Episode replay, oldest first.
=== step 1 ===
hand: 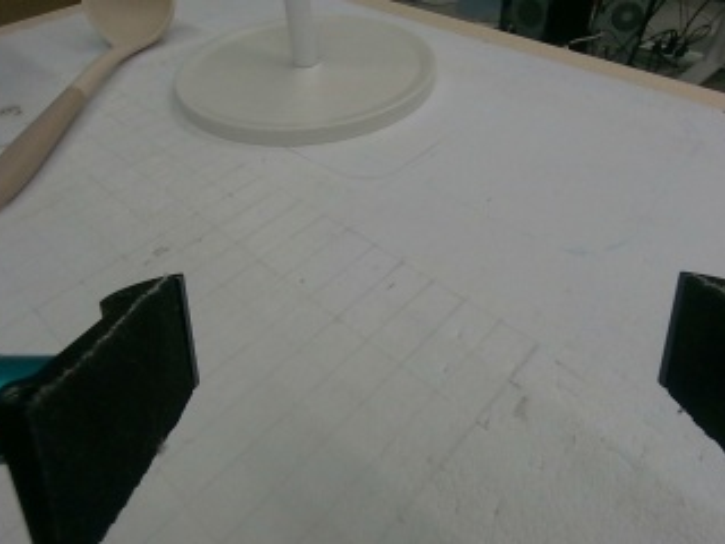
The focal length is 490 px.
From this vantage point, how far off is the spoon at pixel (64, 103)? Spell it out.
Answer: Fourteen inches
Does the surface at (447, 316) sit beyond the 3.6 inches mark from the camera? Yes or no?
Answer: Yes
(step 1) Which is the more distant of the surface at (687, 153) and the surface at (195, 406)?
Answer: The surface at (687, 153)
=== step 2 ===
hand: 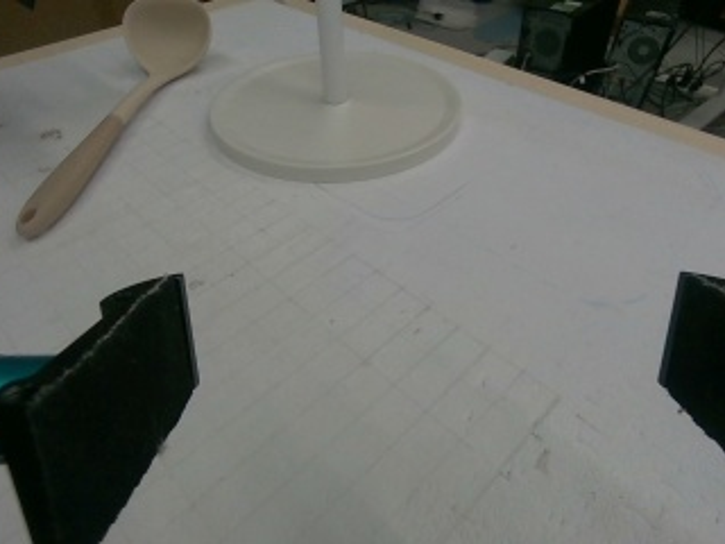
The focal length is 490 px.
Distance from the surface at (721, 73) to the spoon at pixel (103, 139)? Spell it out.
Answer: Eighty-five inches
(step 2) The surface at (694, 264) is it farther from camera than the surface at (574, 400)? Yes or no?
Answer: Yes
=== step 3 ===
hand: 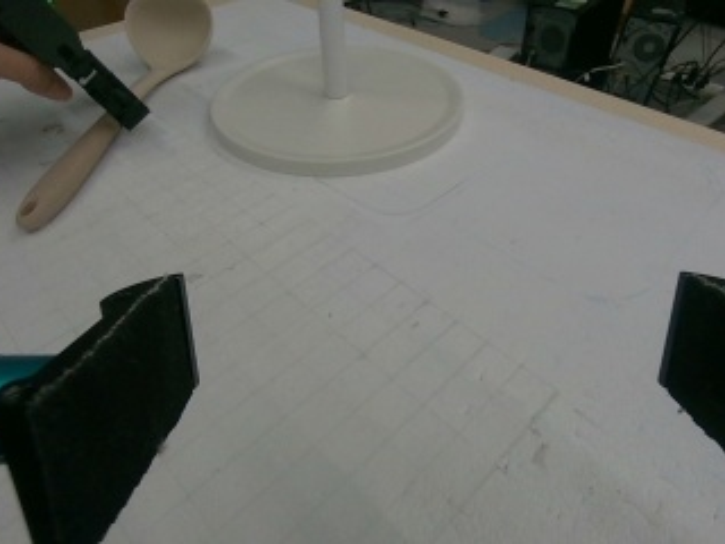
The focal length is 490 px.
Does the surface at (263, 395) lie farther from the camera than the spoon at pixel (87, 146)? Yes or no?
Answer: No
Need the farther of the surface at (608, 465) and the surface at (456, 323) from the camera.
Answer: The surface at (456, 323)
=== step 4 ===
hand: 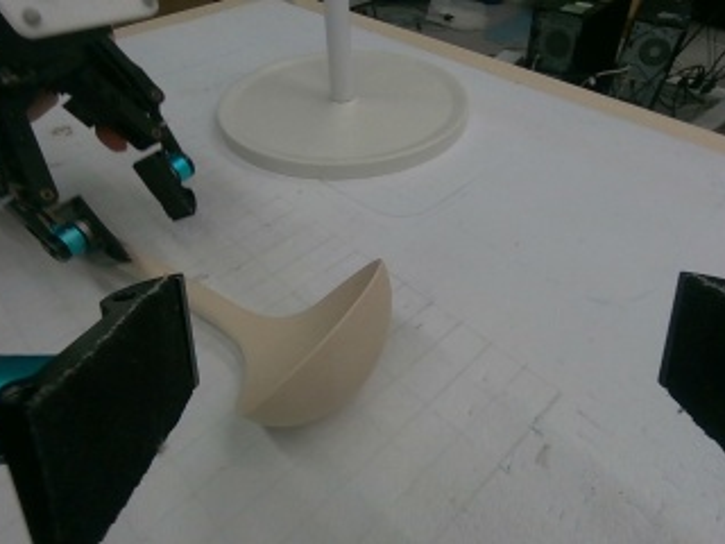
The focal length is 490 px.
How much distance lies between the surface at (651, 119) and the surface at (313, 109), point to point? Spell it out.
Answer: Eleven inches
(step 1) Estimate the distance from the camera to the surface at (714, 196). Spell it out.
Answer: Eleven inches
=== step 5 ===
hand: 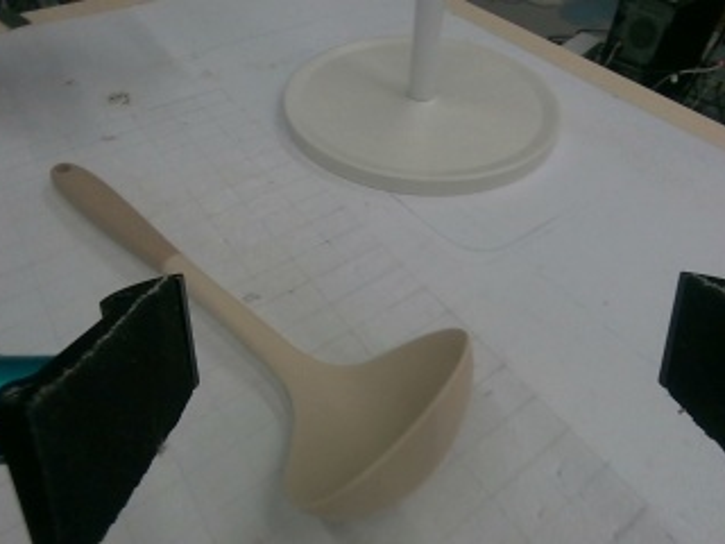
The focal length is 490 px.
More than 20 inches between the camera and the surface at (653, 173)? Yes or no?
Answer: No
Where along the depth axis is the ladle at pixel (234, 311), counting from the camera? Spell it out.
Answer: Ten inches
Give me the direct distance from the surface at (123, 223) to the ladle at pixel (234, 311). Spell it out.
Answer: Three inches
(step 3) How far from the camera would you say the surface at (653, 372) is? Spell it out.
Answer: Nine inches
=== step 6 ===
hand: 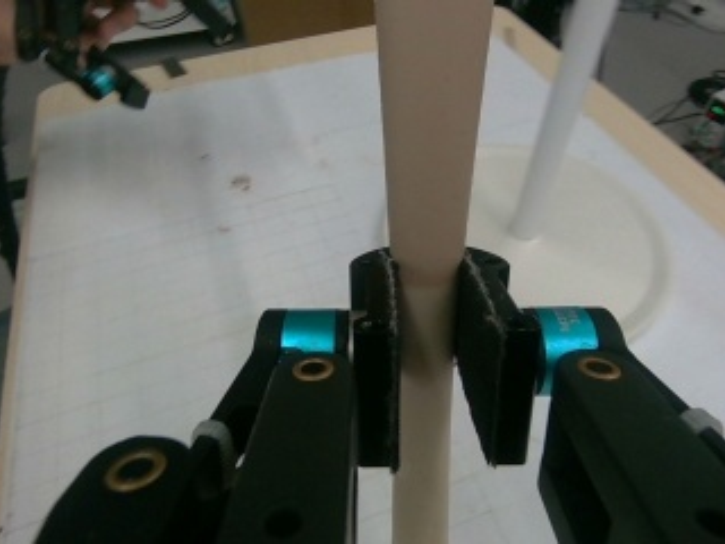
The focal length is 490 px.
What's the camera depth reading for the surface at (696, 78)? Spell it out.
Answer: Seventy-one inches
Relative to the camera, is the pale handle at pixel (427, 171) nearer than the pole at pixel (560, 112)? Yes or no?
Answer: Yes
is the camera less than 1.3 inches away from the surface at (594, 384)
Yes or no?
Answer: No
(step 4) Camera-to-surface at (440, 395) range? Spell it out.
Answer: Nine inches
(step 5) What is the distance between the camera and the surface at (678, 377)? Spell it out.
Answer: Three inches
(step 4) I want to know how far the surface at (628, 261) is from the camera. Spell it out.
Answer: Eleven inches
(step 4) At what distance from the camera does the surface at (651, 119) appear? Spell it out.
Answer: Sixteen inches
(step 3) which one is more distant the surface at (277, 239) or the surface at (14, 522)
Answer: The surface at (277, 239)
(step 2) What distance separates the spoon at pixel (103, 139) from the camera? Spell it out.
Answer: Fifteen inches
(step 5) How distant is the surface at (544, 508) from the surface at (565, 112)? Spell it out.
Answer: Twelve inches
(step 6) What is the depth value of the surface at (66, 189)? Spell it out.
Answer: Seventeen inches
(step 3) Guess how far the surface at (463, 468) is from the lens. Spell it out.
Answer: Eight inches
